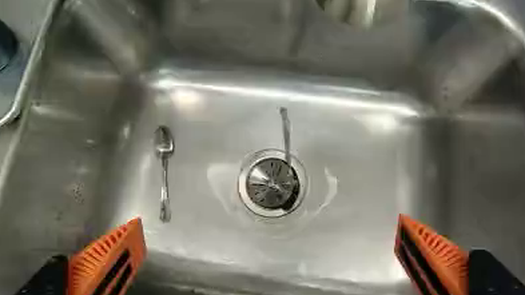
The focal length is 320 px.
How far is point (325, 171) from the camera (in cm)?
53.8
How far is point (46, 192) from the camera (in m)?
0.378
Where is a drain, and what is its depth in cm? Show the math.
Location: (271, 186)
Edges: (271, 150), (271, 216)
Apparent size = 216 - 150 = 66 px
Real size: about 11.2 cm
Distance = focal length * real size / apparent size = 320 * 11.2 / 66 = 54.3 cm
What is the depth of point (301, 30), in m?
0.441
